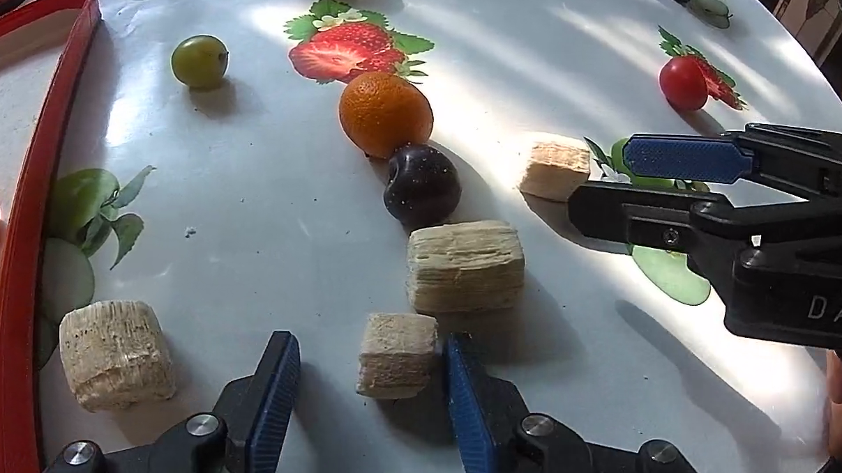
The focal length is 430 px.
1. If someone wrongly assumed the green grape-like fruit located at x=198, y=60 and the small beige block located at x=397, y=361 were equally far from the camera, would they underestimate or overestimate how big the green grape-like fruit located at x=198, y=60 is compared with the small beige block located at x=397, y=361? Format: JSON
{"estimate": "underestimate"}
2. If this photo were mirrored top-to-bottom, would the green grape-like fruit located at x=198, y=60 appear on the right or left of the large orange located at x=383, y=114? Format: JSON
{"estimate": "left"}
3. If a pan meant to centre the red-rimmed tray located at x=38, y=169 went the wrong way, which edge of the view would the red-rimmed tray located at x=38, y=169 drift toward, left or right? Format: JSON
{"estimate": "left"}
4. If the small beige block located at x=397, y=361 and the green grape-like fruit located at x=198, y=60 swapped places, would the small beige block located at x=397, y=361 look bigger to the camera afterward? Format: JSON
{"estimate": "no"}
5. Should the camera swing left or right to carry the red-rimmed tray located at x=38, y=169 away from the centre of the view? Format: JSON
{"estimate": "right"}
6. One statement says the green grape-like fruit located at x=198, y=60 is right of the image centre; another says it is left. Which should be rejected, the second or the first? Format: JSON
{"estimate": "the first"}
